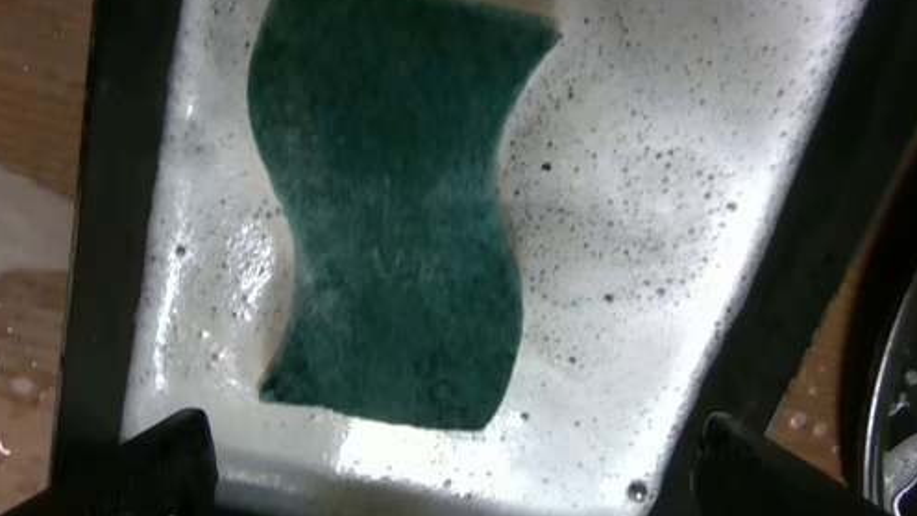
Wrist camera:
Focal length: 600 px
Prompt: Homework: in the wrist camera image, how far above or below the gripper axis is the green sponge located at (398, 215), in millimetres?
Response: 1 mm up

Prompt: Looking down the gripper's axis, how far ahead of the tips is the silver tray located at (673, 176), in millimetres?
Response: About 94 mm

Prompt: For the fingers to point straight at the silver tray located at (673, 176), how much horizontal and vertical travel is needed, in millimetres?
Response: 64 mm to the right, 10 mm up

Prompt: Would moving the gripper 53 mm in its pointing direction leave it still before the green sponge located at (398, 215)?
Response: Yes

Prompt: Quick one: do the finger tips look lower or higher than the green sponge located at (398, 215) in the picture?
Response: Lower

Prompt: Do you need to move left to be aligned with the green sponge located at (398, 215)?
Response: Yes

